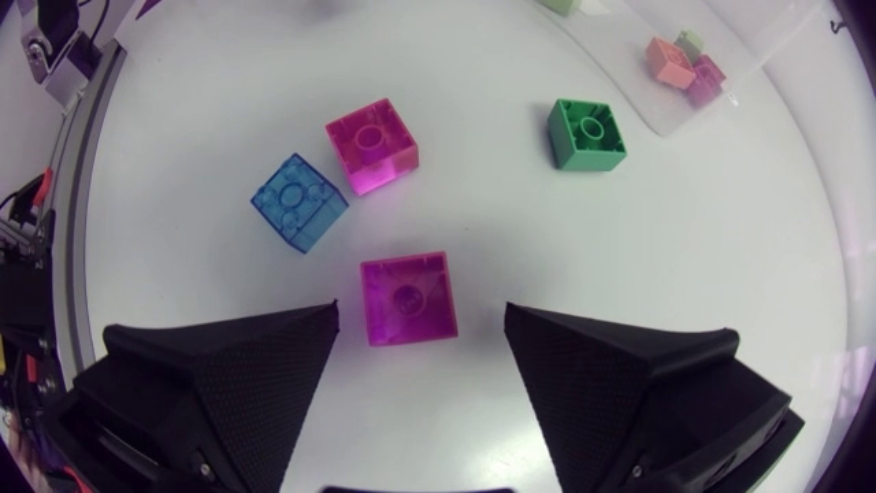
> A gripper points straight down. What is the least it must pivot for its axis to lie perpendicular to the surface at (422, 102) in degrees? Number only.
0
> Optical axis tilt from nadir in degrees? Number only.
14
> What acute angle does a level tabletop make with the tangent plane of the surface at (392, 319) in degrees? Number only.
2
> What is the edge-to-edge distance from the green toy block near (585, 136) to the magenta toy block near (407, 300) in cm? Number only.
7.1
